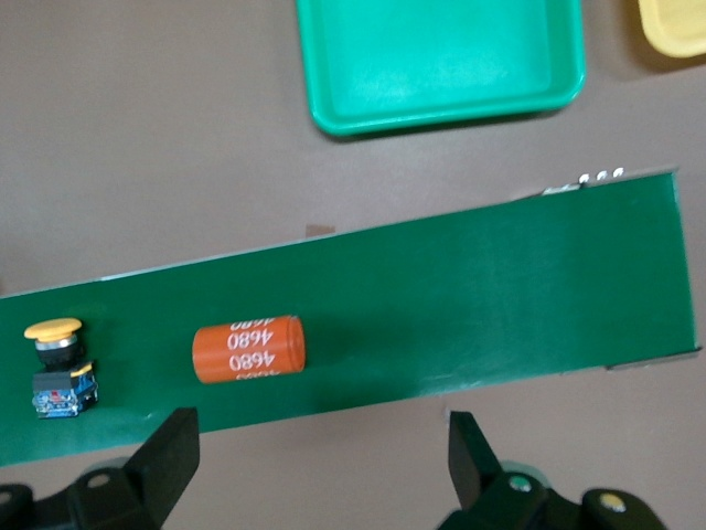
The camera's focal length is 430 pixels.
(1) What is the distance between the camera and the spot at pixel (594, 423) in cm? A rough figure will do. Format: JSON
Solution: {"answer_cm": 43}
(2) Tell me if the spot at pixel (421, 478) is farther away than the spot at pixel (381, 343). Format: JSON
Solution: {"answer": true}
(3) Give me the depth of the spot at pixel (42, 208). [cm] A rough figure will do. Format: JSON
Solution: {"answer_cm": 44}
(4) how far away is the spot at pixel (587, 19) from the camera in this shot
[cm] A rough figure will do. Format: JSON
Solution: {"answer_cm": 40}
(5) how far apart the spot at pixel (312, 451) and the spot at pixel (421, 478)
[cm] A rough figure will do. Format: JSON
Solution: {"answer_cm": 12}
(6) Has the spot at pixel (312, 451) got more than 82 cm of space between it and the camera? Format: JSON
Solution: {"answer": false}
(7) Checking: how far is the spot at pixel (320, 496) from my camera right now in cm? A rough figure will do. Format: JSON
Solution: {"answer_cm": 45}
